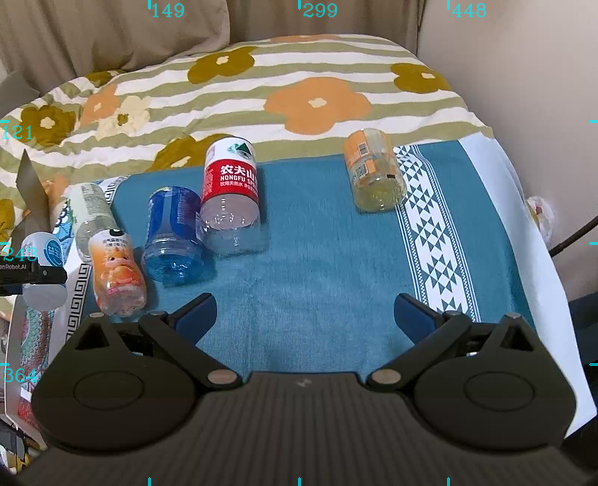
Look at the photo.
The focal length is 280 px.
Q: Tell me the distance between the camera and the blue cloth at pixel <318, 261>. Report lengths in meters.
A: 0.284 meters
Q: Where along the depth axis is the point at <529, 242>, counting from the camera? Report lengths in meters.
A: 0.225 meters
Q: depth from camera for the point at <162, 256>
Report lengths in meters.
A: 0.234 meters
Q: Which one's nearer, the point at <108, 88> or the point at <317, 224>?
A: the point at <317, 224>
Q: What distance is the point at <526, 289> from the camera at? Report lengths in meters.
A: 0.216 meters
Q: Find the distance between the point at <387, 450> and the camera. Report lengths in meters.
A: 0.035 meters
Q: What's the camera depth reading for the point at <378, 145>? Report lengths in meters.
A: 0.286 meters
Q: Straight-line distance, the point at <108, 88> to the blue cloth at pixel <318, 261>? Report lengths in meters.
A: 1.263 meters
